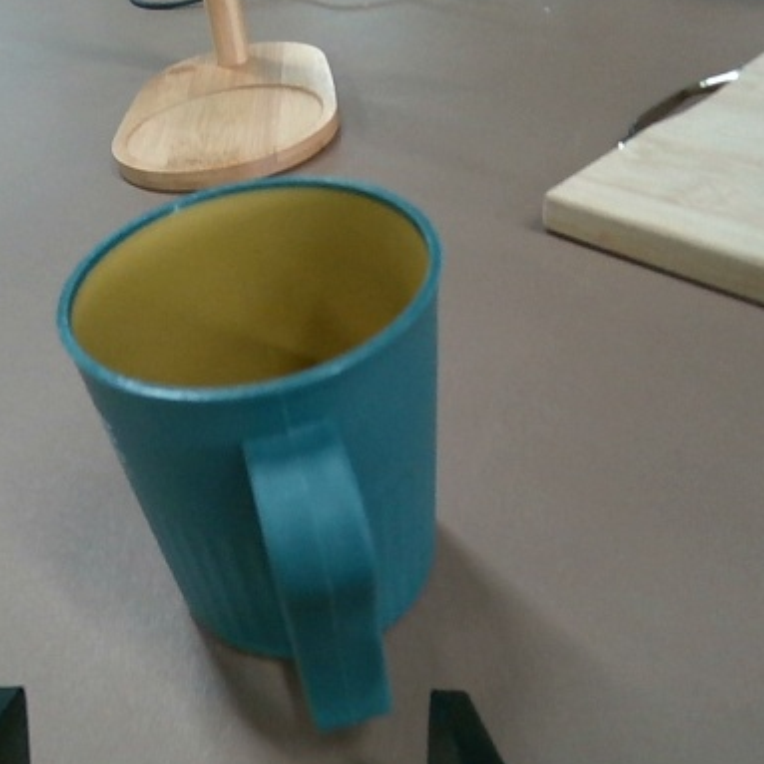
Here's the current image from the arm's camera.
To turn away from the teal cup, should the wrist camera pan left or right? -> right
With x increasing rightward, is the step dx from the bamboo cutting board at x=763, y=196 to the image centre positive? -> no
